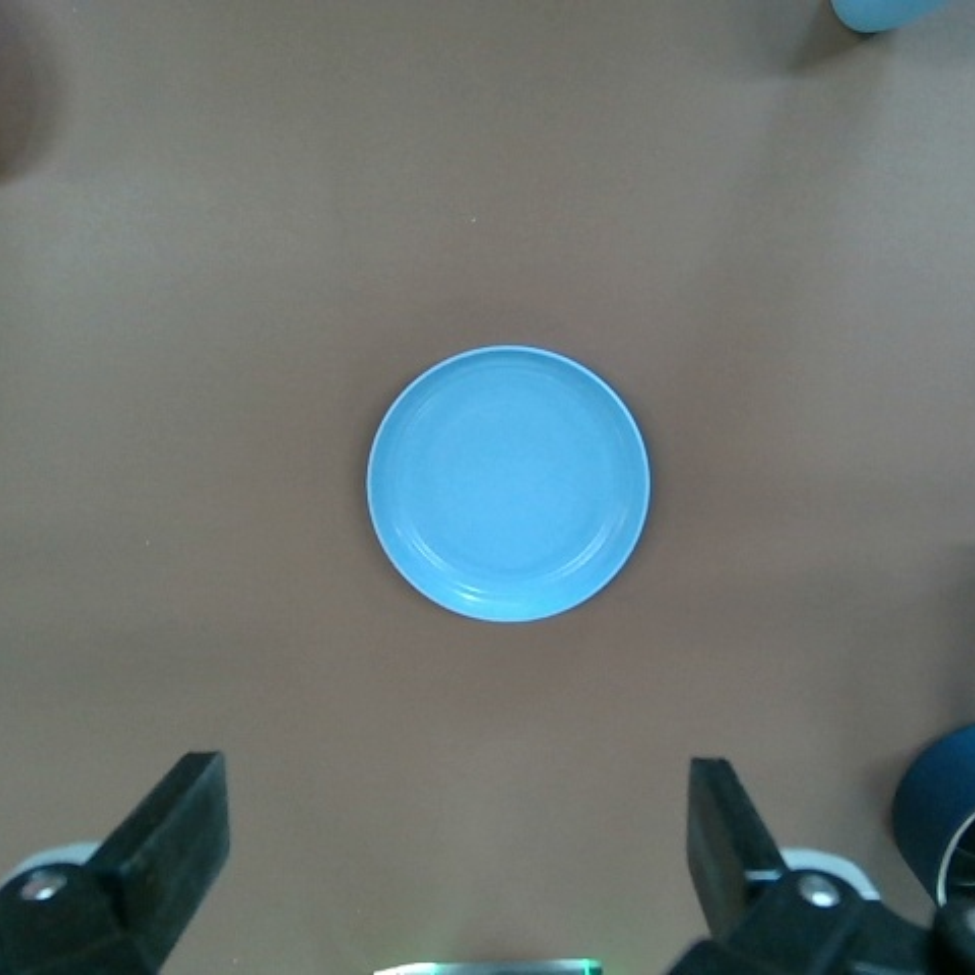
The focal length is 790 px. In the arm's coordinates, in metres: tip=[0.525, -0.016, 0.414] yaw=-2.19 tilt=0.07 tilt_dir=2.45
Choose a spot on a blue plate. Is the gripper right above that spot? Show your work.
Blue plate: at (508, 482)
Going straight down, the gripper lands at: (499, 464)
Offset right in the picture ≈ 0.006 m
Offset up in the picture ≈ -0.014 m
Picture right, in the arm's axes = (cos(yaw), sin(yaw)) = (cos(-2.19), sin(-2.19)) = (-0.580, -0.814)
Picture up, in the arm's axes = (-sin(yaw), cos(yaw)) = (0.814, -0.580)
Move = offset right * picture right + offset up * picture up = 0.006 * (-0.580, -0.814) + (-0.014) * (0.814, -0.580) = (-0.015, 0.003) m
Goal = tip + move = (0.525, -0.016) + (-0.015, 0.003) = (0.510, -0.013) m
Distance to move = sqrt((-0.015)^2 + 0.003^2) = 0.015 m
Lined up (within 0.02 m)? 0.015 < 0.02, so yes
